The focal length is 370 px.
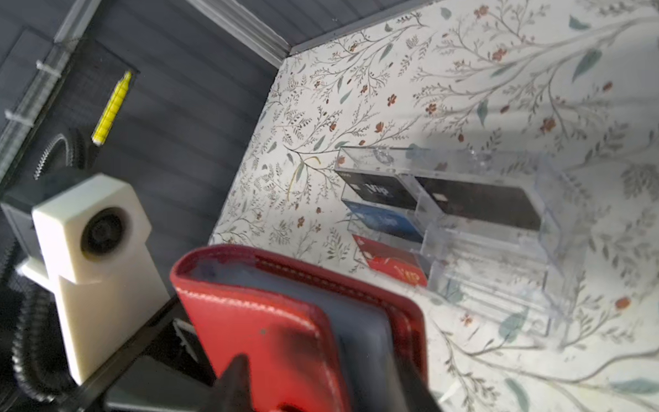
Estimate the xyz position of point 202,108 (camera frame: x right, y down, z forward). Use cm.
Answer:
(-27.7, -20.1, 78.4)

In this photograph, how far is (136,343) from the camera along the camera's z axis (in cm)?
17.4

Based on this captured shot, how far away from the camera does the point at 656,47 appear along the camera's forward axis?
290mm

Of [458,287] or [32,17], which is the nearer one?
[458,287]

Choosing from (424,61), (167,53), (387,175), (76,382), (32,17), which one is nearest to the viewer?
(76,382)

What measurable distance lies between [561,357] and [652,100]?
19.2 cm

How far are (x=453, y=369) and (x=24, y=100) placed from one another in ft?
2.344

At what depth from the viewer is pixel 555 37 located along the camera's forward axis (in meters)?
0.355

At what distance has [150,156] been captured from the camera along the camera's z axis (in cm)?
73.4

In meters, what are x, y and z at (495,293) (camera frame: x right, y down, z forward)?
(0.138, 0.067, 0.324)

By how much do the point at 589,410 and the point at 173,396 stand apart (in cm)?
25.9

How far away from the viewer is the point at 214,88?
0.793 m

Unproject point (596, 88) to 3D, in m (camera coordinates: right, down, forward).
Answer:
(0.227, -0.095, 0.314)

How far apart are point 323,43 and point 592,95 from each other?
51.2cm

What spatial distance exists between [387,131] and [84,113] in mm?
547

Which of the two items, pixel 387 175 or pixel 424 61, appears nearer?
pixel 387 175

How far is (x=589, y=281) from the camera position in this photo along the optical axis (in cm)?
28.0

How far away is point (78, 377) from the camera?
0.532 ft

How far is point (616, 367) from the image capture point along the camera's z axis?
256 mm

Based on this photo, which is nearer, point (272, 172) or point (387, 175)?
point (387, 175)

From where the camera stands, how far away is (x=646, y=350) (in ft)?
0.812

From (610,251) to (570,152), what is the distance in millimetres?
82

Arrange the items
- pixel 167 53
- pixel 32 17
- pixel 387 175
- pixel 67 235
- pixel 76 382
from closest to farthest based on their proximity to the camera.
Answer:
pixel 67 235, pixel 76 382, pixel 387 175, pixel 32 17, pixel 167 53
